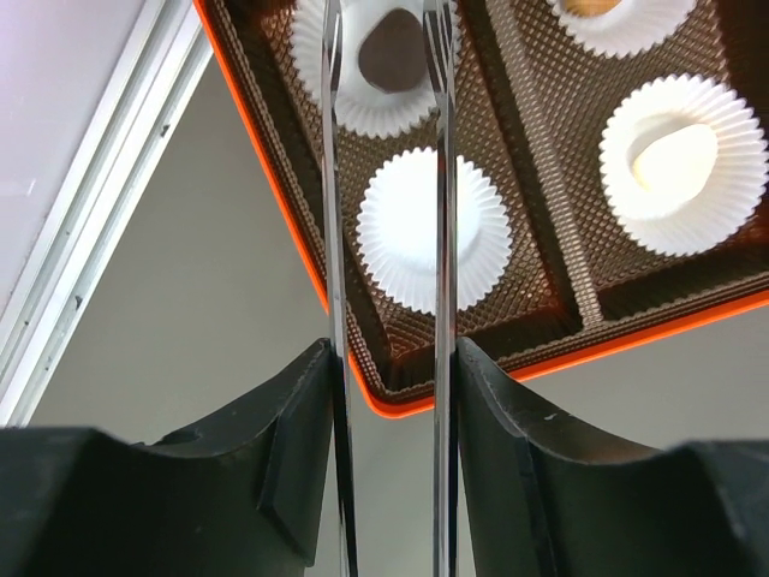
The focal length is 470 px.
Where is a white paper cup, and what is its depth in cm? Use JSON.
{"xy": [674, 102], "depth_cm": 19.4}
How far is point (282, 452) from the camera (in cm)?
8.2
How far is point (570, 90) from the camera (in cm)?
21.0
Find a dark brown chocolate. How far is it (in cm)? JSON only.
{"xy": [397, 29], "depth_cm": 16.2}
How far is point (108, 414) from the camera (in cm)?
29.1
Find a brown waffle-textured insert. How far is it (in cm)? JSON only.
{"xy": [578, 287], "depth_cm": 20.2}
